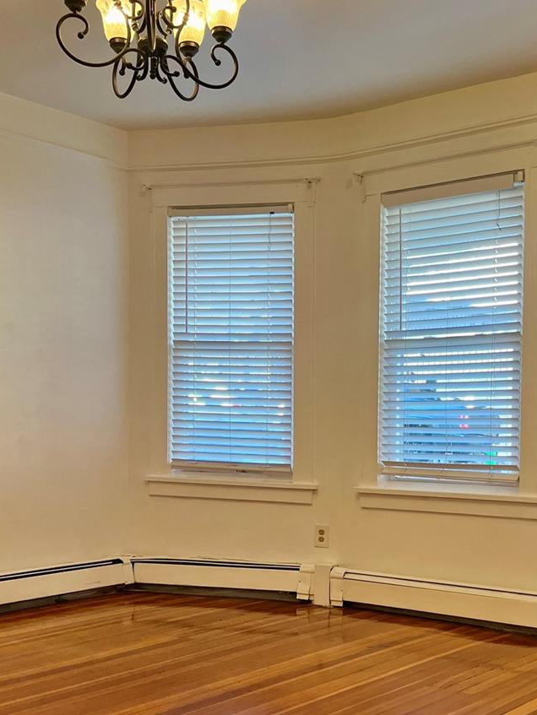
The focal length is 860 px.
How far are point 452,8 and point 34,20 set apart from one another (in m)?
1.97

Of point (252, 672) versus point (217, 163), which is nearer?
point (252, 672)

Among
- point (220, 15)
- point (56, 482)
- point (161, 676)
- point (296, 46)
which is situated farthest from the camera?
point (56, 482)

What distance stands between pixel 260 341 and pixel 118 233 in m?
1.20

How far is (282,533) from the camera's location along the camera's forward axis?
17.8ft

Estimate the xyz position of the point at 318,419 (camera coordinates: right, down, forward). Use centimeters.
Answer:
(32, 40, 541)

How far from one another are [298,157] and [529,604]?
308 centimetres

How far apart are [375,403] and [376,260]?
0.88 meters

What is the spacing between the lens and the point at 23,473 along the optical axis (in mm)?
5202

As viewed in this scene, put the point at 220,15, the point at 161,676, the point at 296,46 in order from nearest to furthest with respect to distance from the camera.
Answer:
the point at 220,15, the point at 161,676, the point at 296,46

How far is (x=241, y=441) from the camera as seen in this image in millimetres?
5589

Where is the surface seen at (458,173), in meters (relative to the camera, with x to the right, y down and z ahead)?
(1.10, -1.06, 5.01)

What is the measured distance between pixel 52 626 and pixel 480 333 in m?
2.90

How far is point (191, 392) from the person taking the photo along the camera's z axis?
5.73 m

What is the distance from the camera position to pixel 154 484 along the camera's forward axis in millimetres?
5706

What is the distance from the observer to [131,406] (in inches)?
228

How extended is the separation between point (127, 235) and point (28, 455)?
1.63 m

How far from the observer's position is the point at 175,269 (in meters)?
5.82

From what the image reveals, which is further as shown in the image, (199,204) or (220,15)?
(199,204)

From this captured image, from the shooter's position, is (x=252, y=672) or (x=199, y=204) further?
(x=199, y=204)

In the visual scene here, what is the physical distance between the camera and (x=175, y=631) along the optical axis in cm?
454

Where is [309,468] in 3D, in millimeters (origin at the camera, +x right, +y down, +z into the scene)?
(263, 715, 5413)

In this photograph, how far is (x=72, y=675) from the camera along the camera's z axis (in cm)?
375
